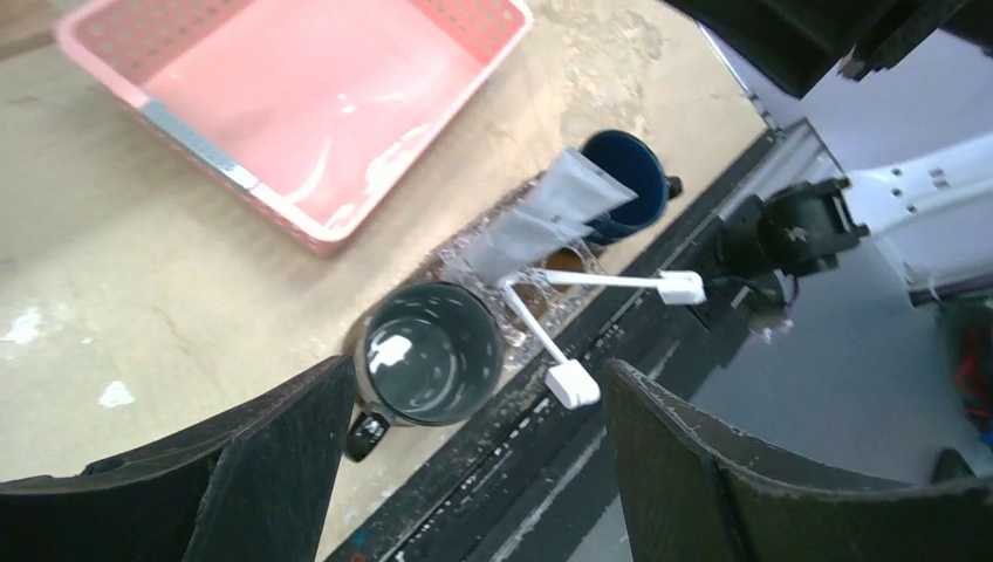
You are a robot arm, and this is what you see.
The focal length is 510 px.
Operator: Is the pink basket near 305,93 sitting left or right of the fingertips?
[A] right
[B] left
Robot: [B] left
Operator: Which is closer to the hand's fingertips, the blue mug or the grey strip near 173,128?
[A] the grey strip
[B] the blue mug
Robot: [A] the grey strip
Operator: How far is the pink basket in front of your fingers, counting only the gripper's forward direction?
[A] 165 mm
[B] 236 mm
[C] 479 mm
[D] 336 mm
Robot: [D] 336 mm
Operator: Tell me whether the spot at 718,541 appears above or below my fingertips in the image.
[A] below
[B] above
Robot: [A] below
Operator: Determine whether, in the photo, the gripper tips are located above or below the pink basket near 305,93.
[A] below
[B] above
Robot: [A] below
